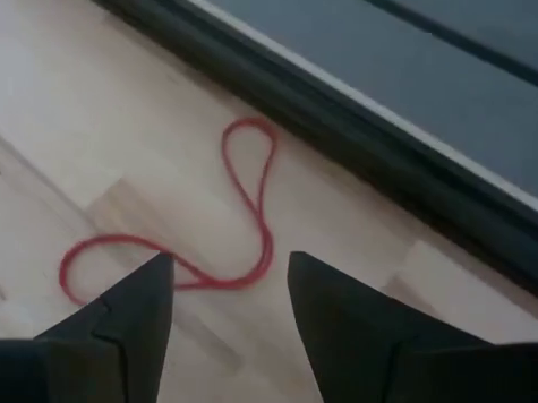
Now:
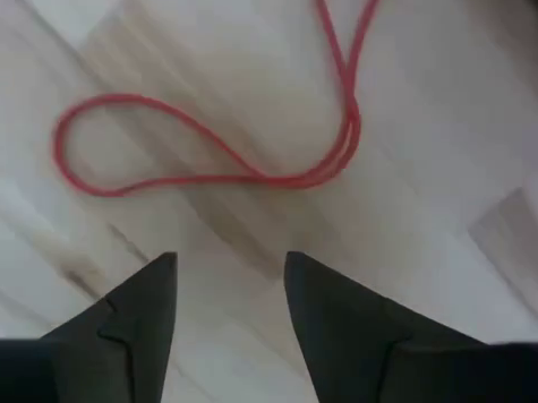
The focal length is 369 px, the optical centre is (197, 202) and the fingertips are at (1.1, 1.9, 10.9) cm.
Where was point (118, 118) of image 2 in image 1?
[108, 250]
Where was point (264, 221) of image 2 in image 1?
[219, 318]
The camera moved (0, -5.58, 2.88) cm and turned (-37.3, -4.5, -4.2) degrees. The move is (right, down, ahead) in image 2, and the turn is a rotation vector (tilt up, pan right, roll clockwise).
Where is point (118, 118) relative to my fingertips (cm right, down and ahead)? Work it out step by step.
In image 1: (108, 250)
Lens distortion: small
Corrected for the turn = (108, 250) rotated by (37.3, 4.5, 4.2) degrees = (135, -16)
Parallax in y = -16 − 118 = -134 px
Pixels from centre = -16 − 202 = -218 px
Depth = (focal length × move down − pixels from centre × move ahead) / parallax = (369 × (-5.58) − (-218) × 2.88) / (-134) = (-2059.02 − (-627.84)) / (-134) = -1431.18 / (-134) = 10.7 cm
Right of the camera = (x − centre x) × depth / focal length = (118 − 197) × 10.7 / 369 = -2.3 cm
Down from the camera = (y − centre y) × depth / focal length = (118 − 202) × 10.7 / 369 = -2.4 cm
From the fingertips = (right, down, depth) − fingertips = (-2.3, -2.4, 10.7) − (1.1, 1.9, 10.9) = (-3.4, -4.3, -0.2) cm
Would closing now pinch that exact spot? no
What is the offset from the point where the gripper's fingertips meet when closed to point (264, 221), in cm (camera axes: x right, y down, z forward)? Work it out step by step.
In image 1: (219, 318)
Lens distortion: small
Corrected for the turn = (219, 318) rotated by (37.3, 4.5, 4.2) degrees = (250, 71)
Parallax in y = 71 − 221 = -150 px
Pixels from centre = 71 − 202 = -131 px
Depth = (focal length × move down − pixels from centre × move ahead) / parallax = (369 × (-5.58) − (-131) × 2.88) / (-150) = (-2059.02 − (-377.28)) / (-150) = -1681.74 / (-150) = 11.2 cm
Right of the camera = (x − centre x) × depth / focal length = (264 − 197) × 11.2 / 369 = 2.0 cm
Down from the camera = (y − centre y) × depth / focal length = (221 − 202) × 11.2 / 369 = 0.6 cm
From the fingertips = (right, down, depth) − fingertips = (2.0, 0.6, 11.2) − (1.1, 1.9, 10.9) = (0.9, -1.3, 0.3) cm
Would closing now pinch that exact spot? maybe
